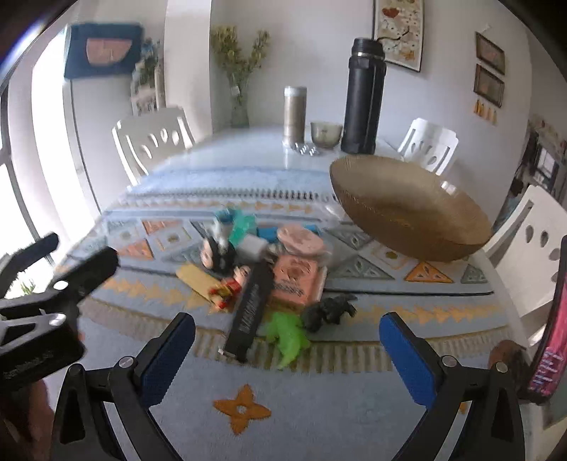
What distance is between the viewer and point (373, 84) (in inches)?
16.54

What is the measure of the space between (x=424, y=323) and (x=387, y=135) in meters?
1.040

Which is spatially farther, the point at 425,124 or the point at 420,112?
the point at 420,112

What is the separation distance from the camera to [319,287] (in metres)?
0.202

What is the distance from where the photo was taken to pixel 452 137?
0.497m

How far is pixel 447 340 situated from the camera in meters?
0.169

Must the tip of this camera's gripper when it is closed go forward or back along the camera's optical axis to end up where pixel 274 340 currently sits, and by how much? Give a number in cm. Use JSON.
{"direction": "forward", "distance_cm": 4.5}

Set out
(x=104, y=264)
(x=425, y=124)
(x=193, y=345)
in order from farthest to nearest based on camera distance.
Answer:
(x=425, y=124) → (x=193, y=345) → (x=104, y=264)

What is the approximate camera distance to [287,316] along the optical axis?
177mm

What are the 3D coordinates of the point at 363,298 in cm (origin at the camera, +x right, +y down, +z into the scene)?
(8.1, 4.8, 21.5)

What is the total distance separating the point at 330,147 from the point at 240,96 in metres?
0.549

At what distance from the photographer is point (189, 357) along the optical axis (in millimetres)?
161

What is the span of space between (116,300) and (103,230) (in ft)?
0.625

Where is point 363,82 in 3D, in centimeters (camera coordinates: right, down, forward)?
(21.1, -46.0, 43.3)

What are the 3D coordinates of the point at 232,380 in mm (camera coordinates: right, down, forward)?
(-43, 103, 150)

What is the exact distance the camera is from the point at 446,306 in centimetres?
20.1

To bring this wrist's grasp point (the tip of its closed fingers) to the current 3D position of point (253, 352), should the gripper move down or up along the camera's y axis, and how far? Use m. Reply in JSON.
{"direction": "down", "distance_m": 0.049}

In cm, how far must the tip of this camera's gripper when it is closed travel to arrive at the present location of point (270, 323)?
5.5

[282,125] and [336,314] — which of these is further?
[282,125]

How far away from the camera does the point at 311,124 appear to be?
59.5 centimetres

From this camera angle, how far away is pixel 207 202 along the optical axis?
351 millimetres

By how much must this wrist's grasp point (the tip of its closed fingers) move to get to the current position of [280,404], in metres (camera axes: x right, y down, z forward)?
(-0.005, 0.079, 0.008)

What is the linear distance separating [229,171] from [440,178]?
44.5cm

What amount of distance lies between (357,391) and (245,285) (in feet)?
0.428

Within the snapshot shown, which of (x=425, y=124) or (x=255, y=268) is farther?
(x=425, y=124)

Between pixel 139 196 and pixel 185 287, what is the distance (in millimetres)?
303

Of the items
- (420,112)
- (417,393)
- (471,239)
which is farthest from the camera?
(420,112)
